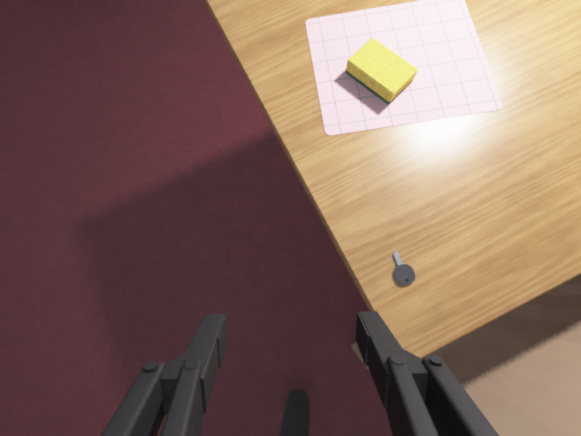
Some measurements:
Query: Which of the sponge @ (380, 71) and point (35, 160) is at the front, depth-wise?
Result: It looks like the sponge @ (380, 71) is nearer.
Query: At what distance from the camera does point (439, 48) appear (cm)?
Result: 48.2 centimetres or so.
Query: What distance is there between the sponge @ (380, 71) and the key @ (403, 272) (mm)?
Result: It's about 299 millimetres.
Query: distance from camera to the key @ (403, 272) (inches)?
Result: Approximately 15.6 inches.
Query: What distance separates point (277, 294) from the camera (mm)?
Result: 1261 millimetres, roughly.
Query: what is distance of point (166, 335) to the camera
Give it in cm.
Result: Looks like 125.0 centimetres.
